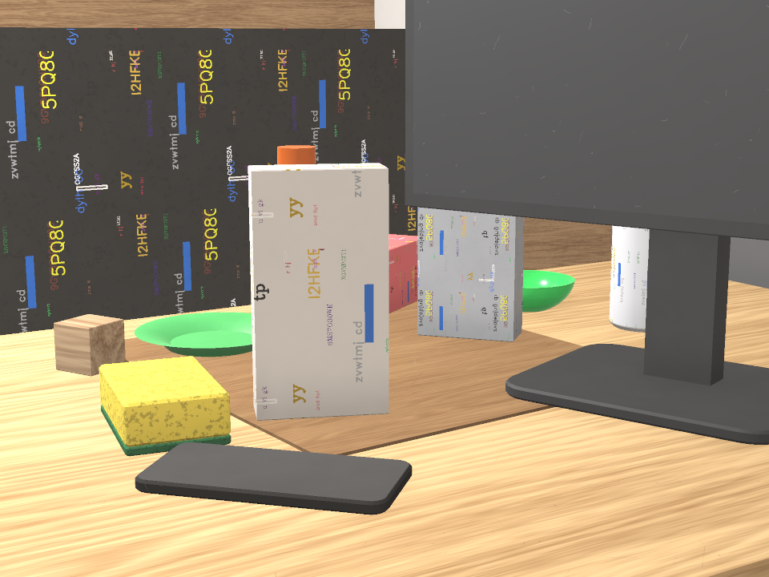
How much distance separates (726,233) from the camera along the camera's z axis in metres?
0.90

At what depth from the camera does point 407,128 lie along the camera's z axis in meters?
1.05

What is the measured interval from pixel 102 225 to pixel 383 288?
2.266 ft

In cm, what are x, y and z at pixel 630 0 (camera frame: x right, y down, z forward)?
(18.2, -21.4, 91.3)

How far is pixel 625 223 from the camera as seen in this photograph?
3.099 feet

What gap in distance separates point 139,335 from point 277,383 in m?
0.24

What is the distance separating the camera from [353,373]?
887mm

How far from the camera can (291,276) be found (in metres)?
0.87

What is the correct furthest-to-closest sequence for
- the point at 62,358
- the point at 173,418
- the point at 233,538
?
the point at 62,358
the point at 173,418
the point at 233,538

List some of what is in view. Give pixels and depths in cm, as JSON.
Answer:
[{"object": "phone", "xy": [277, 478], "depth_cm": 75.0}, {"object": "plate", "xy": [201, 333], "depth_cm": 113.0}]

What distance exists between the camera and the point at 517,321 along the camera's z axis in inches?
44.33

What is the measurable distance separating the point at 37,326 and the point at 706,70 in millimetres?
882

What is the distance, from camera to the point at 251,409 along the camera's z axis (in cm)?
91.1

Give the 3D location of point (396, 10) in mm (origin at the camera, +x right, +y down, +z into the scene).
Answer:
(40, -903, 4001)

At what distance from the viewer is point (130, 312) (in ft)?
4.96

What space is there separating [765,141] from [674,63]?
89mm

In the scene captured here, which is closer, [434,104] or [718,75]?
[718,75]

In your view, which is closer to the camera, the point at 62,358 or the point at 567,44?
the point at 567,44
